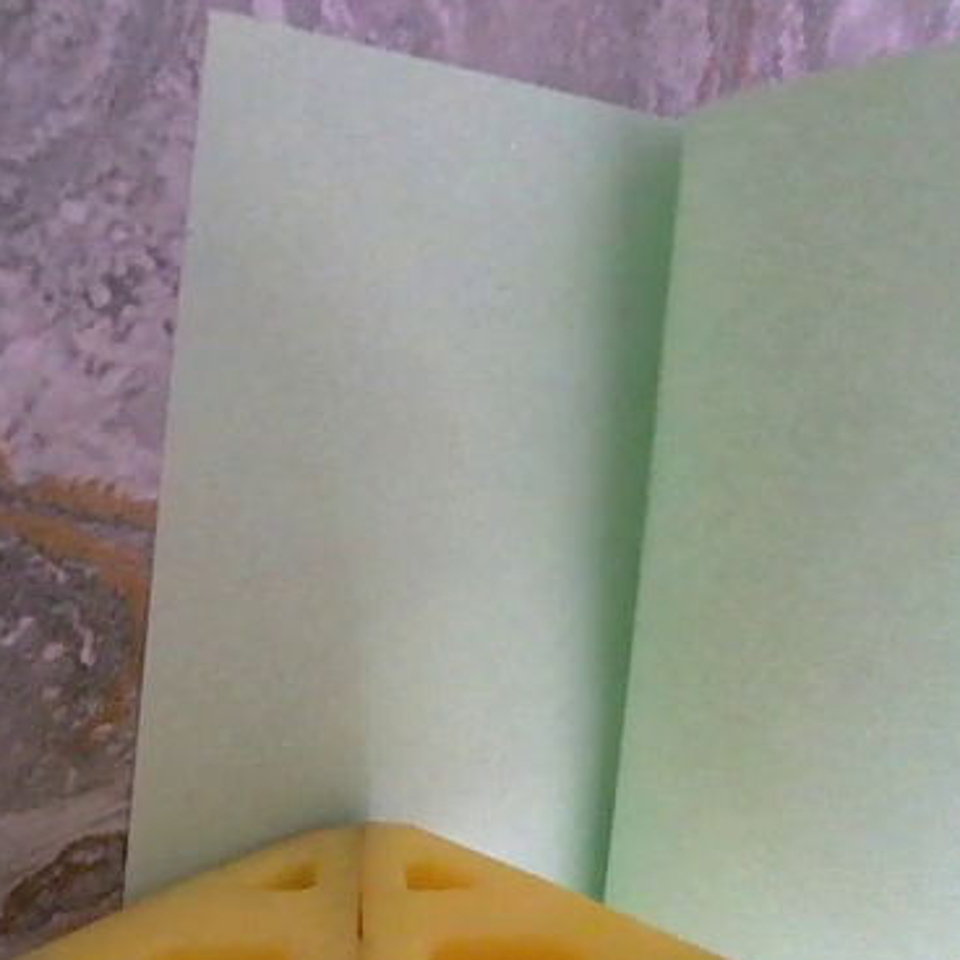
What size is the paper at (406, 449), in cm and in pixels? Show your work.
True size ≈ 6.0 cm
Edges: (369, 817), (446, 67)
Size in pixels = √((446 − 369)² + (817 − 67)²) = 754 px
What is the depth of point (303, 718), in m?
0.081
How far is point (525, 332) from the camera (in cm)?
8.1
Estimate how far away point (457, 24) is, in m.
0.069
